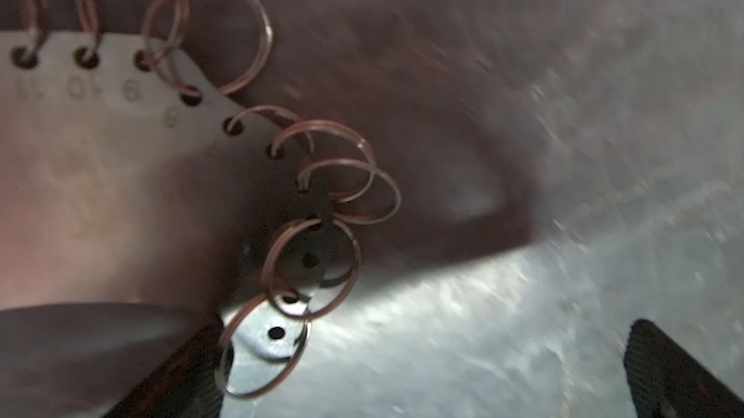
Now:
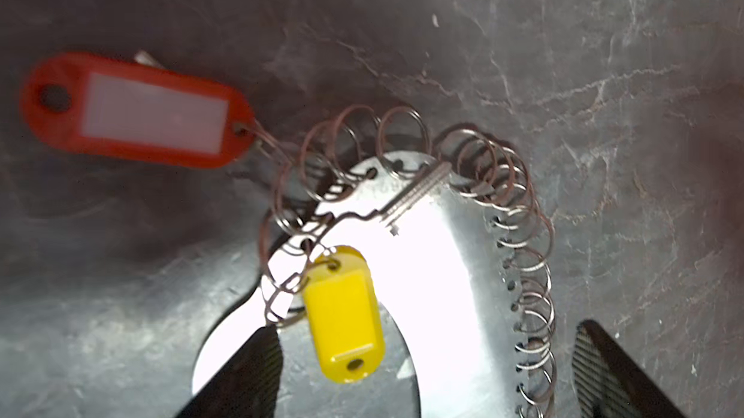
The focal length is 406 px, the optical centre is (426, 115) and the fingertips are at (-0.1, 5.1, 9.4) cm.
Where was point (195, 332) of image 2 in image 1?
out of view
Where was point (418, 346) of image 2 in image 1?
out of view
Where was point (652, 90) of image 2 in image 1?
[625, 222]
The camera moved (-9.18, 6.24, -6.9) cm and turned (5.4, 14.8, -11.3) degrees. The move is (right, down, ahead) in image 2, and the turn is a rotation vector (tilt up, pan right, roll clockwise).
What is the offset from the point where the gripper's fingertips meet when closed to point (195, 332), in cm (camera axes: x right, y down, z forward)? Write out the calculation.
In image 1: out of view, so can't triangulate
Estimated depth ≈ 11.7 cm
Right of the camera ≈ -6.7 cm
Down from the camera ≈ 5.9 cm
Offset = (right, down, depth) - fingertips = (-6.7, 5.9, 11.7) - (-0.1, 5.1, 9.4) = (-6.6, 0.8, 2.3) cm
Would closing now pinch that exact spot? no
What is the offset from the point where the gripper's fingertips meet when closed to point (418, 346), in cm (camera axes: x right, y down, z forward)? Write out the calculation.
In image 1: out of view, so can't triangulate
Estimated depth ≈ 15.4 cm
Right of the camera ≈ -0.3 cm
Down from the camera ≈ 8.2 cm
Offset = (right, down, depth) - fingertips = (-0.3, 8.2, 15.4) - (-0.1, 5.1, 9.4) = (-0.2, 3.1, 6.0) cm
Would closing now pinch that exact spot? no
